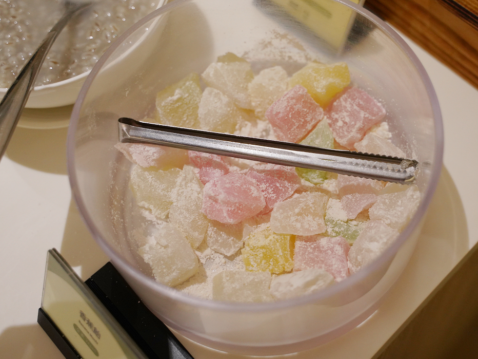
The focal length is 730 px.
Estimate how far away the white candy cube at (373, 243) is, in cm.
42.6
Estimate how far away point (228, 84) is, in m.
0.47
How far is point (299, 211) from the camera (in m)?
0.42
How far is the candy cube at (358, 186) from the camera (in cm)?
44.1
